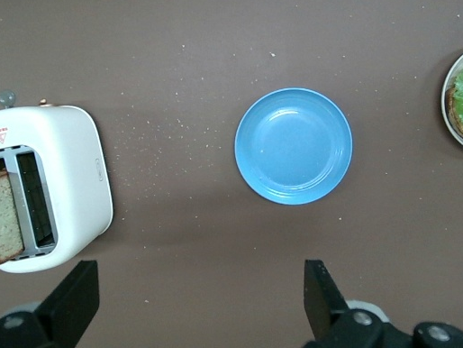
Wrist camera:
A straight line from the toaster at (46, 144) to the blue plate at (295, 135) would be 38.4 cm long.
In reality, the blue plate at (295, 135) is 19.6 cm wide.
Between the toaster at (46, 144) and the blue plate at (295, 135), the nearer to the camera turns out to be the toaster.
